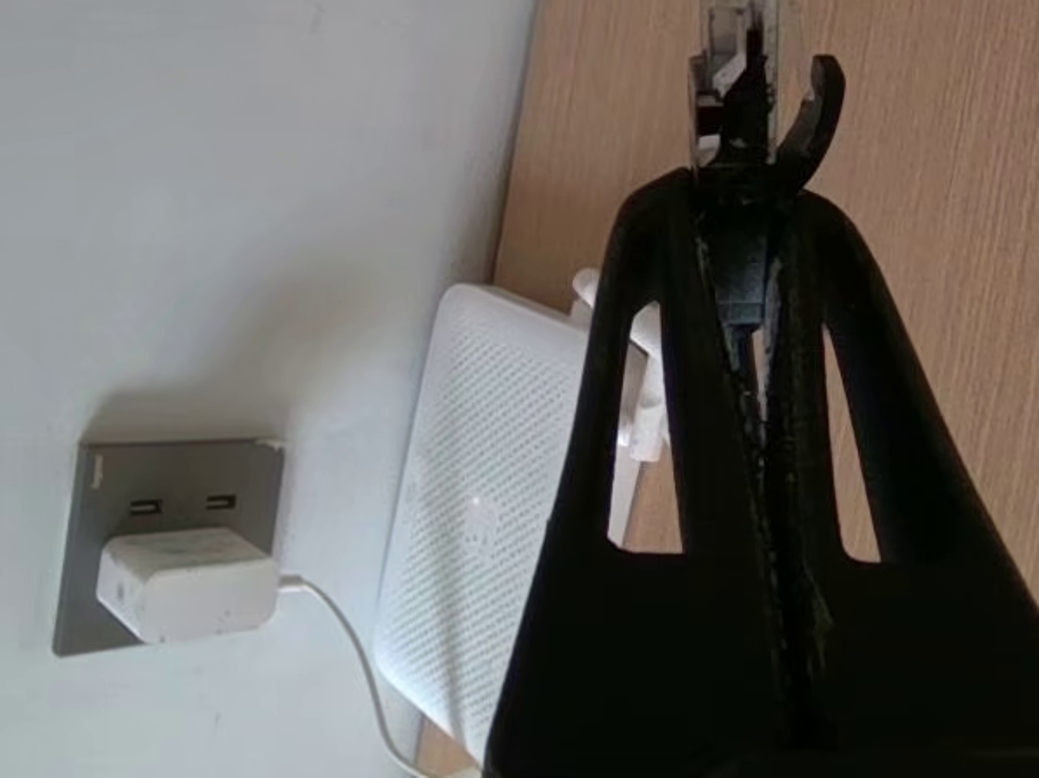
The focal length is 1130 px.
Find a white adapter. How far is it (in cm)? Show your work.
Position in the image: (188, 582)
Endpoints: (96, 595), (280, 576)
Span in the image = sqrt((280 - 96)^2 + (595 - 576)^2) = 185 px
Actual span: about 7.0 cm
Distance from the camera = focal length * actual span / span in the image = 1130 * 7.0 / 185 = 42.8 cm
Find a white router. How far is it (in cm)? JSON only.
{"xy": [474, 495], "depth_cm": 50.5}
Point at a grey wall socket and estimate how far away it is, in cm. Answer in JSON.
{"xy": [120, 476], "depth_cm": 45.5}
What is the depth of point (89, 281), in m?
0.442
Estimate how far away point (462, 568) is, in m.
0.508
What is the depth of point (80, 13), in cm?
42.6
